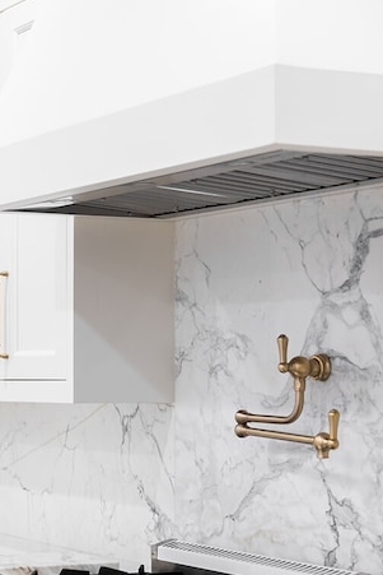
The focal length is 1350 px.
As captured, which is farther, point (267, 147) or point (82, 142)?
point (82, 142)

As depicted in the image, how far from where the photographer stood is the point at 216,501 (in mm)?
3122

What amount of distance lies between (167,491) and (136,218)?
669 mm

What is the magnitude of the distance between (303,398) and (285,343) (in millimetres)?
121

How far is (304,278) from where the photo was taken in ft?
9.42

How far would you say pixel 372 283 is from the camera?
268 cm

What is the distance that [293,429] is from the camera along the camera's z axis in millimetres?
2884

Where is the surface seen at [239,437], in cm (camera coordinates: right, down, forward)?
(11, 33, 301)

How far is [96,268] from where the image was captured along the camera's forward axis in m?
3.15

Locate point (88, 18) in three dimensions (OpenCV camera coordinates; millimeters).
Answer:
(-206, -533, 2713)

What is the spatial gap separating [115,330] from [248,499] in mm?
507

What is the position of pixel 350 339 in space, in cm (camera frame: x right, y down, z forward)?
(32, 11, 273)

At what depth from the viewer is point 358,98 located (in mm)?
2181

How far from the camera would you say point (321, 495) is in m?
2.80

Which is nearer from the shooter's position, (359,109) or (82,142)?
(359,109)

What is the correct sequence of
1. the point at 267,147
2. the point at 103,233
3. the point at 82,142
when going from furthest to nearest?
1. the point at 103,233
2. the point at 82,142
3. the point at 267,147

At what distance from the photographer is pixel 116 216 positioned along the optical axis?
3138 millimetres

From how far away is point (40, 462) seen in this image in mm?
3865

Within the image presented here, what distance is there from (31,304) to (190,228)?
1.41ft

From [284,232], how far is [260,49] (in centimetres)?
80

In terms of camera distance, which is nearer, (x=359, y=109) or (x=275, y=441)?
(x=359, y=109)

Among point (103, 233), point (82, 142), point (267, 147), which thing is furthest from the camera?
point (103, 233)

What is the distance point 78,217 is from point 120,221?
117 mm
